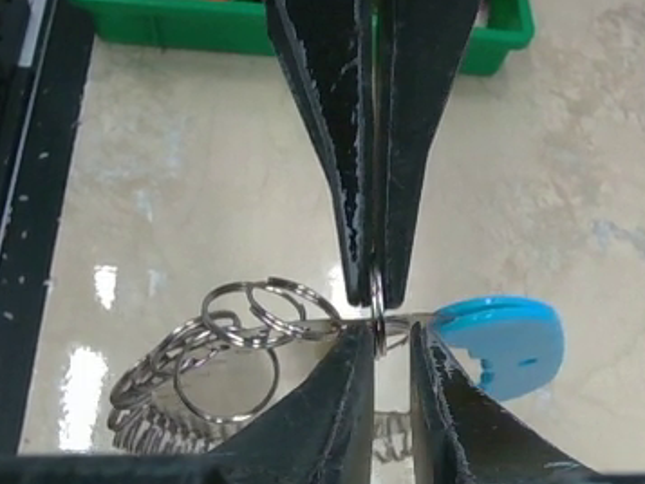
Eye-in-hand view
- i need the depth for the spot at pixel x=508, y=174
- 23.1 inches
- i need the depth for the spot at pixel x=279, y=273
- 20.6 inches
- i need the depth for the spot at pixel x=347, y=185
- 5.6 inches
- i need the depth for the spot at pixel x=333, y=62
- 5.1 inches
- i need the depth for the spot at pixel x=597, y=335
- 20.6 inches
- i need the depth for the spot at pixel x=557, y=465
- 3.0 inches
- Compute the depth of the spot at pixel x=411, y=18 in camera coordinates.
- 4.9 inches
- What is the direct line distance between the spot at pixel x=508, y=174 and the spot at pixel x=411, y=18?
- 19.0 inches
